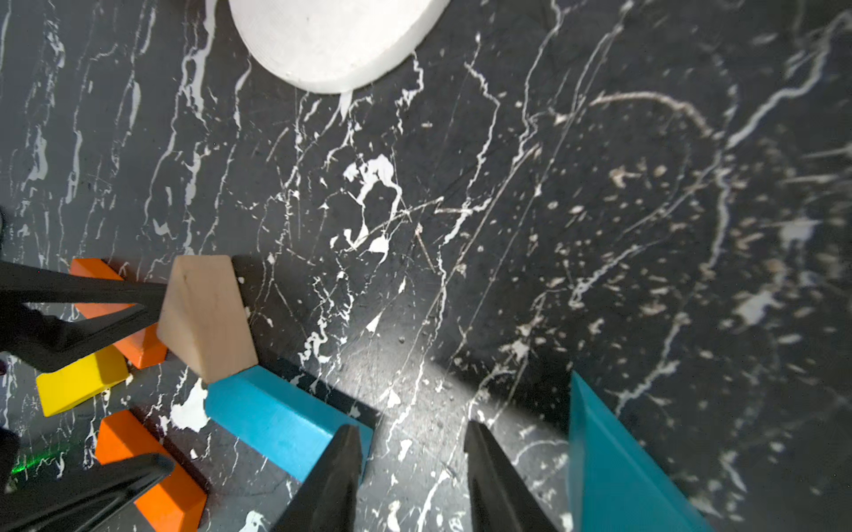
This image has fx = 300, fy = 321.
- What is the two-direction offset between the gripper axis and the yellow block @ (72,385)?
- The gripper should go 23.8 cm left and 7.1 cm down.
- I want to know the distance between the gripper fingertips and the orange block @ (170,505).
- That's about 17.8 cm.
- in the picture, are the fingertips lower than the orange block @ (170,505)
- No.
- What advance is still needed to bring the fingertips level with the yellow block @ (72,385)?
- That'd be 8.7 cm.
